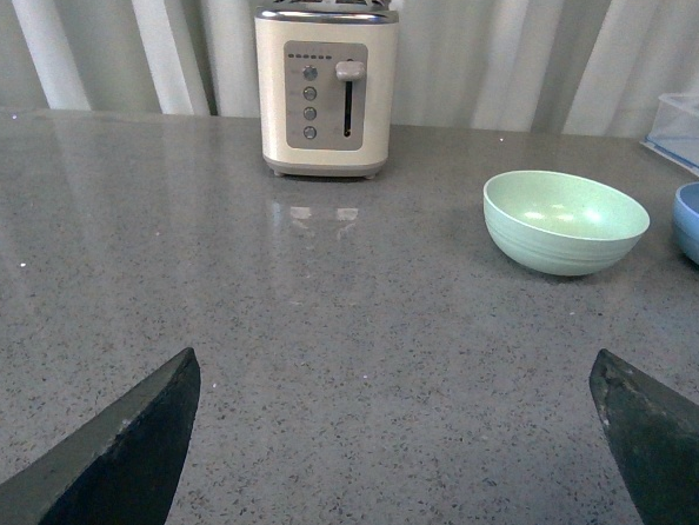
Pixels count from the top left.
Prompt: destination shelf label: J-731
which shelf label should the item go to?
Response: it should go to shelf J-731.

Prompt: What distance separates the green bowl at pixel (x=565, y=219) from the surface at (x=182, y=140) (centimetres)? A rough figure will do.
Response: Estimated: 52 centimeters.

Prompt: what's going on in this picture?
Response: a gripper's dark fingers reach over a speckled grey counter with kitchen items towards the back and a pale curtain behind them.

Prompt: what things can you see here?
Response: there's a toaster, a pale green bowl, part of a blue bowl, part of a clear container, a speckled countertop, a light curtain and two dark gripper fingers.

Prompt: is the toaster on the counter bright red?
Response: no, the toaster is cream coloured with a grey control panel.

